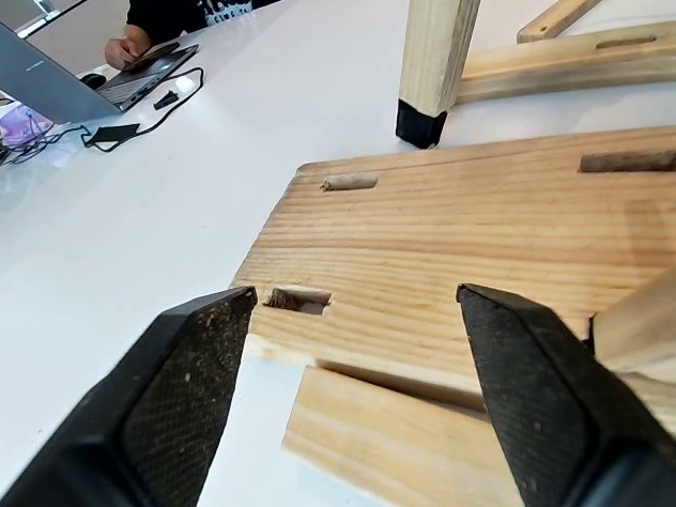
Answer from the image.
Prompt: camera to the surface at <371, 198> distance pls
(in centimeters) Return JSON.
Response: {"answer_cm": 20.2}

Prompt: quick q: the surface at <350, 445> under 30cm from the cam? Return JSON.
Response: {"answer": true}

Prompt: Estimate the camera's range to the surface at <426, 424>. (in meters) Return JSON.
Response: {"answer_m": 0.116}

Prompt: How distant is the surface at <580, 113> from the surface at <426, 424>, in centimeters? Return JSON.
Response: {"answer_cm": 23.8}

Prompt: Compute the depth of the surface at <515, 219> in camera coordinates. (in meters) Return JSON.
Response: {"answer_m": 0.153}

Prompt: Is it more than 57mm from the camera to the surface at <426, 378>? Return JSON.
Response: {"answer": true}

